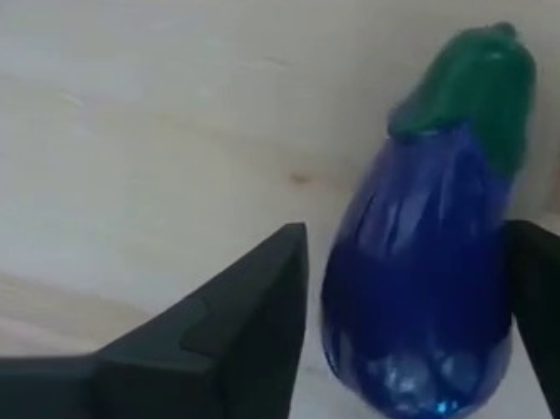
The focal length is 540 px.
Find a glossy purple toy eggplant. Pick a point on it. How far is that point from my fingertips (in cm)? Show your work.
Where the fingertips would meet: at (408, 242), depth ≈ 10.9 cm
Glossy purple toy eggplant: at (415, 306), depth ≈ 9.5 cm
Forward = object depth − fingertip depth = 9.5 − 10.9 = -1.4 cm
Right of the fingertips ≈ 0.0 cm
Down from the fingertips ≈ 0.9 cm
Total distance = √(forward² + right² + down²) = √((-1.4)² + 0.0² + 0.9²) = 1.7 cm
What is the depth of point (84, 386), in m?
0.04
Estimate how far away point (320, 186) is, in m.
0.12
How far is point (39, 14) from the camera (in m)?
0.12
